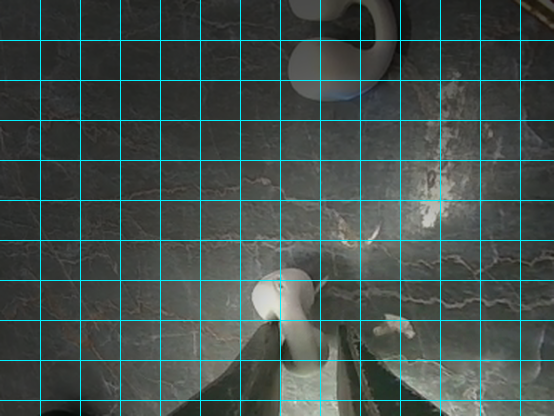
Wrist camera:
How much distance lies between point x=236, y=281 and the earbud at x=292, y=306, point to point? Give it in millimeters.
Around 28 millimeters.
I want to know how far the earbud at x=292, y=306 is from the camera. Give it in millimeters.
Around 145 millimeters.
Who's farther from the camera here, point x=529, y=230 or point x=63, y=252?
Point x=63, y=252.
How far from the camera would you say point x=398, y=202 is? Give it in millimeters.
Around 132 millimeters.
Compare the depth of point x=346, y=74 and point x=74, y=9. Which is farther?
Point x=74, y=9.
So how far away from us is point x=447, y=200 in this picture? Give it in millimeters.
Around 124 millimeters.
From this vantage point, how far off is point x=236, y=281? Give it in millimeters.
Around 168 millimeters.
